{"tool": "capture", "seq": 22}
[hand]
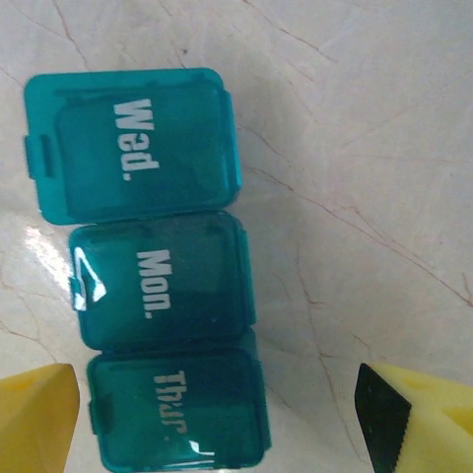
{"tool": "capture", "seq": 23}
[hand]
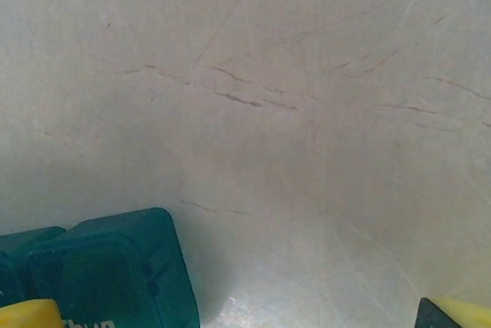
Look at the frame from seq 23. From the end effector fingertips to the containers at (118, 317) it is 2.5 cm.
